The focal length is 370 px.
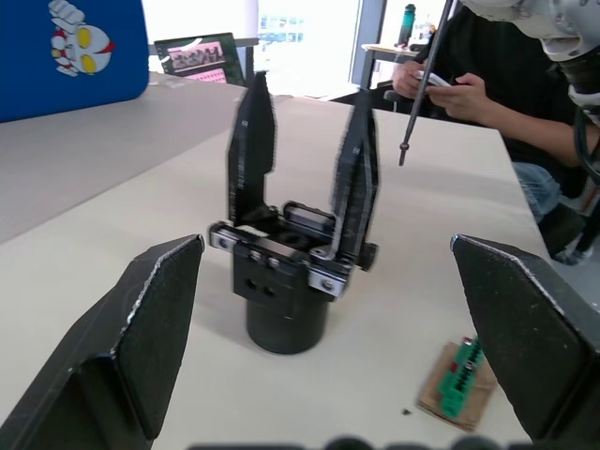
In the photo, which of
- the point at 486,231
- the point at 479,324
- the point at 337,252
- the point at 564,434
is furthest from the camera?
the point at 486,231

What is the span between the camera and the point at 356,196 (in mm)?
155

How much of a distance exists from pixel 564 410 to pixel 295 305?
0.399ft

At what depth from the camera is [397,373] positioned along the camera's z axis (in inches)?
7.61

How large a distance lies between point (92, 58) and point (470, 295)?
626mm

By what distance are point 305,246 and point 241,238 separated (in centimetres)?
3.2

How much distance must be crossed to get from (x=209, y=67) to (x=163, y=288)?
3.570ft

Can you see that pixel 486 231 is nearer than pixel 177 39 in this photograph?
Yes

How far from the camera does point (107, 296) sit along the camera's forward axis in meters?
0.07

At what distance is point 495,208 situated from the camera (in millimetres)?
374

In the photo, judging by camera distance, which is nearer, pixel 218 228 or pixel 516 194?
pixel 218 228

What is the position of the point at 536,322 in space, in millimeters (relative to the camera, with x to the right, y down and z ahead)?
(44, 18, 68)

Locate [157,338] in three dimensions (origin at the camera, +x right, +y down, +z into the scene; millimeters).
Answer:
(-28, 23, 72)

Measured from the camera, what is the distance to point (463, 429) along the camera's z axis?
0.552ft

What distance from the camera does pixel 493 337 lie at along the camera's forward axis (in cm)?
8.1

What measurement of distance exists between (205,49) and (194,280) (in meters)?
1.07

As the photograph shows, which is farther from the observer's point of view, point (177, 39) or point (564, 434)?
point (177, 39)

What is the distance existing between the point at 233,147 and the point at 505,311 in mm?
134

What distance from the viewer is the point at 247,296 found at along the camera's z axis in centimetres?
18.2

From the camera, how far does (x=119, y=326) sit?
62 mm

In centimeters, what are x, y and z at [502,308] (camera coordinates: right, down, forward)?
(4.3, 1.8, 7.8)

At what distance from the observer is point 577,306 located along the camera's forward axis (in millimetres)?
64

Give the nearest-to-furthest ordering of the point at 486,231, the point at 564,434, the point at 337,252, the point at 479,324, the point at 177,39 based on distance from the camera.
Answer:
the point at 564,434
the point at 479,324
the point at 337,252
the point at 486,231
the point at 177,39
